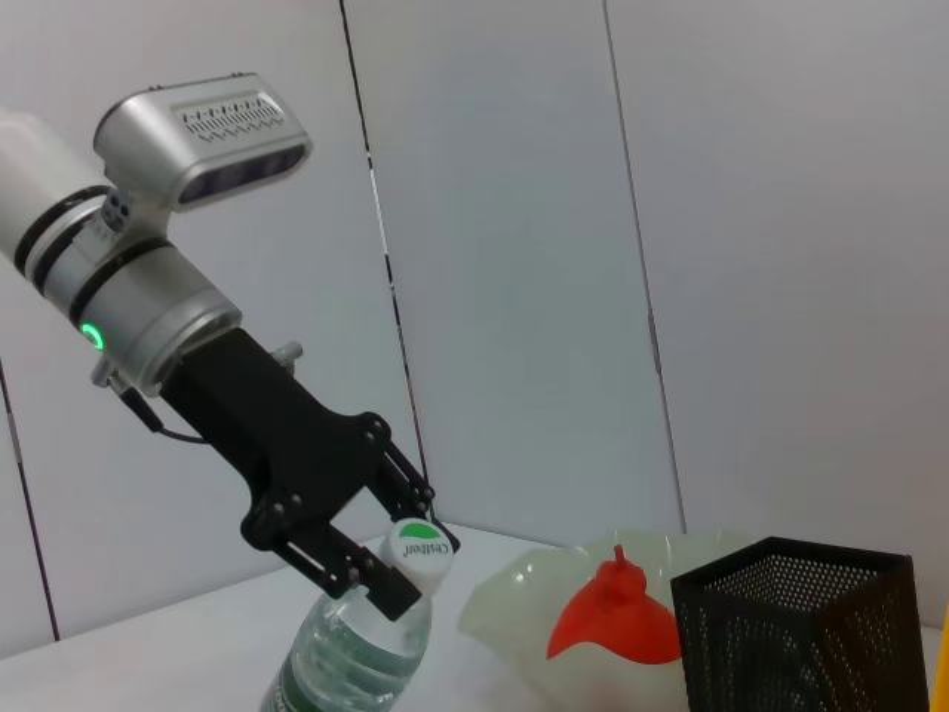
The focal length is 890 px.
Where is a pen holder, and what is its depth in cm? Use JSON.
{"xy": [795, 626], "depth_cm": 34.2}
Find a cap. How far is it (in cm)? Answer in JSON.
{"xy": [417, 548], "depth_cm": 42.1}
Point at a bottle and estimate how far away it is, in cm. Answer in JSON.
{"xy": [350, 660], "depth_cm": 40.0}
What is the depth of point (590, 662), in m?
0.468
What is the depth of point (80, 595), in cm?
84.9
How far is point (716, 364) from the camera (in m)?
0.661
